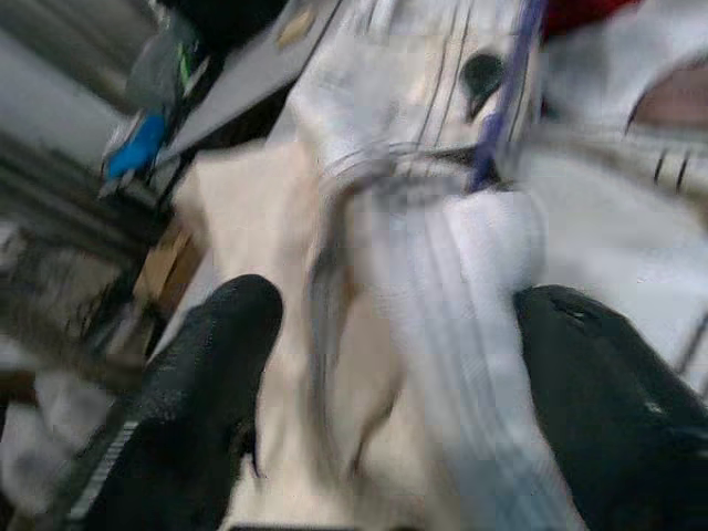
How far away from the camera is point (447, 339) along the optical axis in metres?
0.09

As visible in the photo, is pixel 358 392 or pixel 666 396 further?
pixel 358 392

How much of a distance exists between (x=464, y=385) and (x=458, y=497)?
2.1cm

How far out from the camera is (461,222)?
0.336 ft

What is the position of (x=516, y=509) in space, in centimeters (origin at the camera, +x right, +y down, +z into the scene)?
(2.7, 4.1, 7.6)

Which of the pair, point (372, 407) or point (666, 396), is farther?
point (372, 407)

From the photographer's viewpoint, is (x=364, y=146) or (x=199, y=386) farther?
(x=364, y=146)

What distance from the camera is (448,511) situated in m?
0.09

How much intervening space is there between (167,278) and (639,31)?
3.417 ft

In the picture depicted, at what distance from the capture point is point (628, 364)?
6.8 cm

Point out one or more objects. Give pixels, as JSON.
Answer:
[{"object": "dark button", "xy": [482, 75]}, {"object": "blue hanger rod", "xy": [498, 123]}]

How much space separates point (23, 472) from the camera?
0.93m

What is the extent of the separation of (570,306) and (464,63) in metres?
0.11

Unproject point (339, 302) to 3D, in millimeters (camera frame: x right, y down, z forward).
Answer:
(-4, 9, 123)

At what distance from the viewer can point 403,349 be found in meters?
0.09

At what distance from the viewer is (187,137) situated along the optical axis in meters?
1.00

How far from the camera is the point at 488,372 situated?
0.281 ft

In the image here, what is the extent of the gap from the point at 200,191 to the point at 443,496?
9.27 inches
